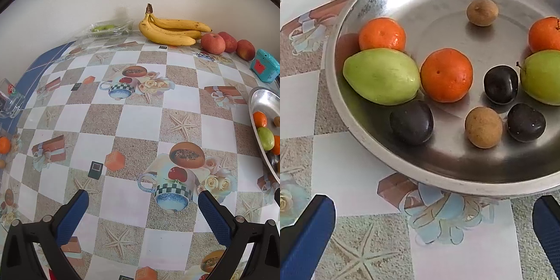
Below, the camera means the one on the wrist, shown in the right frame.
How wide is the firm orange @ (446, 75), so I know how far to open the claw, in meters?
0.035 m
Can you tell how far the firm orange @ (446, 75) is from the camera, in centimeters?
17.6 cm
